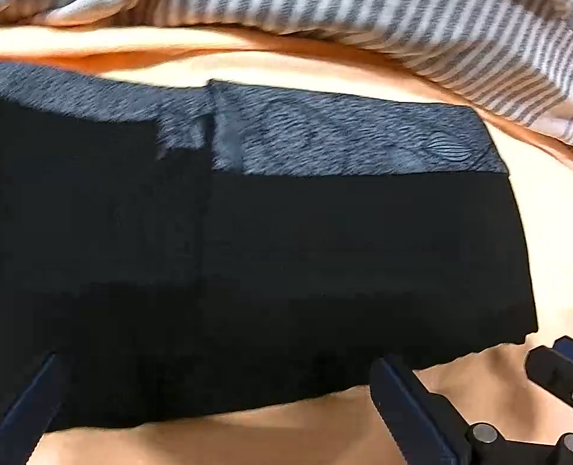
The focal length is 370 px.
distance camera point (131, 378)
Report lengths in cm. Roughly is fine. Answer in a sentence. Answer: The camera is separated from point (131, 378) by 15 cm.
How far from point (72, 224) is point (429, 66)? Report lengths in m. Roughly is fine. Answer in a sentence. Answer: The real-world distance between point (429, 66) and point (72, 224) is approximately 0.27 m.
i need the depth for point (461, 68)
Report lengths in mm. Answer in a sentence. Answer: The camera sees point (461, 68) at a depth of 247 mm.
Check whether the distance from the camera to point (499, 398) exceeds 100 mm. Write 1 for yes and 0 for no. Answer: 1
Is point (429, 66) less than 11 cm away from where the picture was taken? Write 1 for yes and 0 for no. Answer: 0
